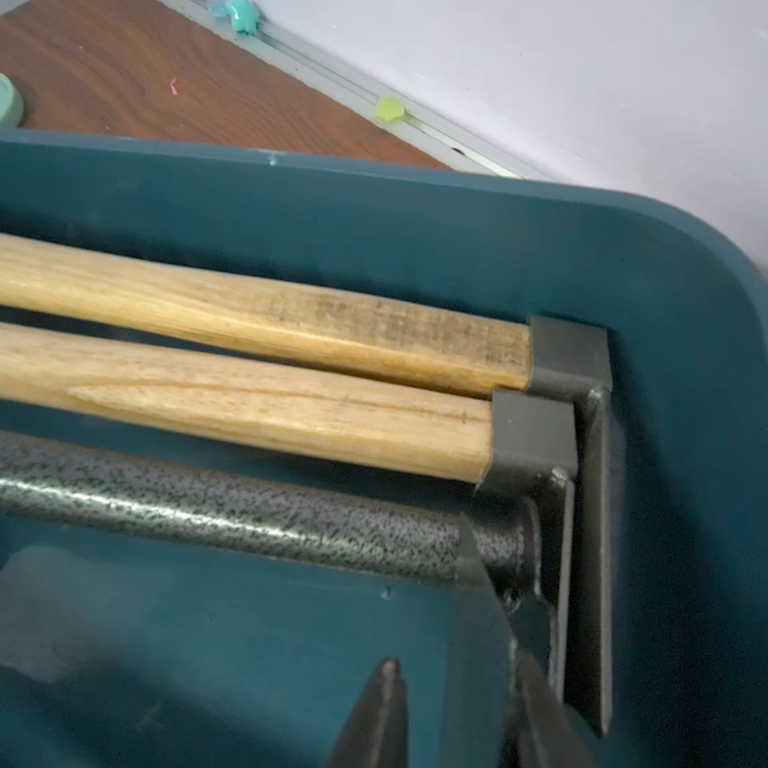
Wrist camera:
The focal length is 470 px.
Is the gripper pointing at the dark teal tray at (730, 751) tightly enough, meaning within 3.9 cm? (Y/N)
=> N
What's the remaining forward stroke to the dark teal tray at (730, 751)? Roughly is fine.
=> 1 cm
